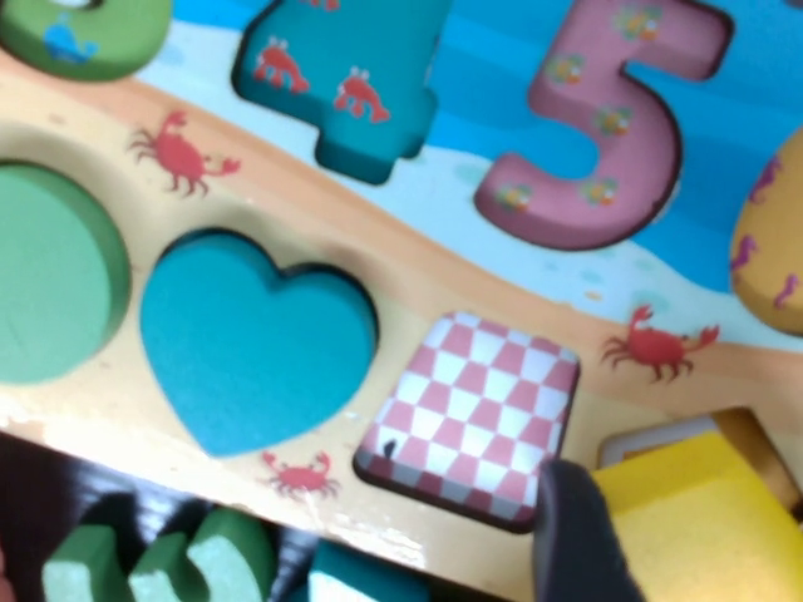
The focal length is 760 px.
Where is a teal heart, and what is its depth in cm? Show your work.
Position in the image: (260, 351)
Edge pixels: (158, 379), (354, 281)
Apparent size = sqrt((354 - 158)**2 + (379 - 281)**2) = 219 px
Real size ~ 3.0 cm
Distance from the camera = focal length * real size / apparent size = 760 * 3.0 / 219 = 10.4 cm
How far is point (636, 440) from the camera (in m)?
0.11
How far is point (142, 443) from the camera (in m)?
0.11
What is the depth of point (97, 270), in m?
0.10
